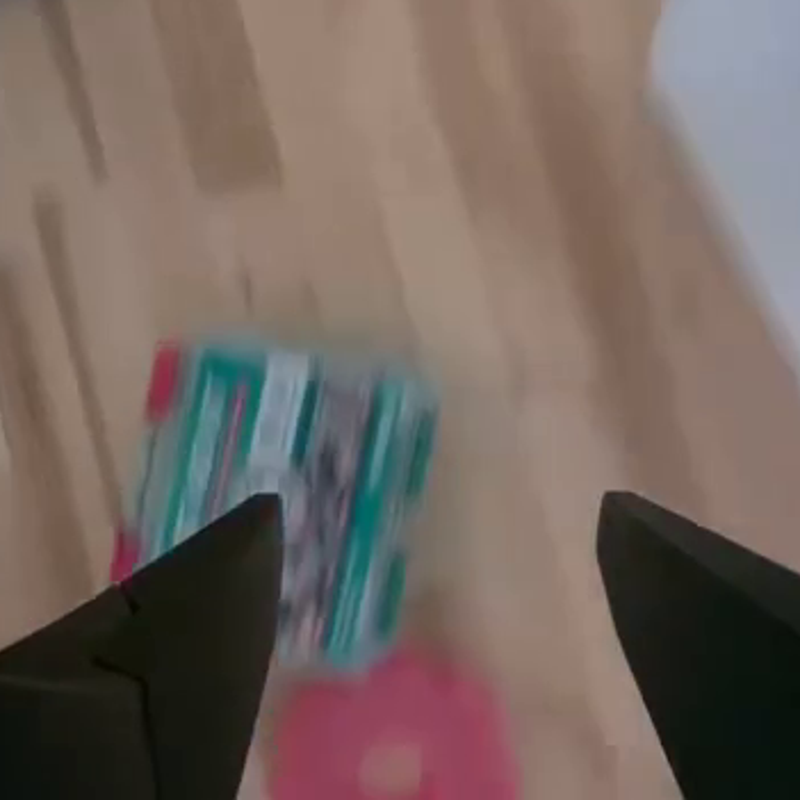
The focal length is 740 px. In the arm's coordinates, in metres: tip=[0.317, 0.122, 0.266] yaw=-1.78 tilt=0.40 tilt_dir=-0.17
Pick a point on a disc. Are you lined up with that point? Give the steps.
Disc: pixel (393, 744)
Spot straight below the gripper: (404, 455)
Offset right in the picture ≈ -0.005 m
Offset up in the picture ≈ -0.151 m
Picture right, in the arm's axes = (cos(yaw), sin(yaw)) = (cos(-1.78), sin(-1.78)) = (-0.208, -0.978)
Picture up, in the arm's axes = (-sin(yaw), cos(yaw)) = (0.978, -0.208)
Move = offset right × picture right + offset up × picture up = -0.005 × (-0.208, -0.978) + (-0.151) × (0.978, -0.208) = (-0.147, 0.036) m
Target = tip + move = (0.317, 0.122) + (-0.147, 0.036) = (0.170, 0.158) m
Length of the move = √((-0.147)² + 0.036²) = 0.151 m
Lined up (within 0.02 m)? 0.151 ≥ 0.02, so no
